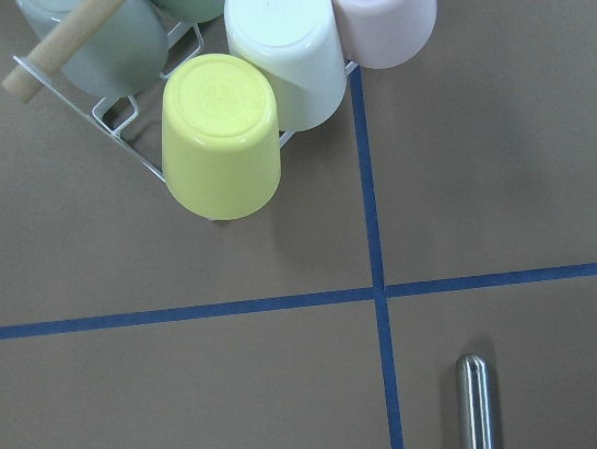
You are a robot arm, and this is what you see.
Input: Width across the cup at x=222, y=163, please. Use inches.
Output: Maybe 2.4 inches.
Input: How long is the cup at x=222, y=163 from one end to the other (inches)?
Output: Maybe 3.8 inches.
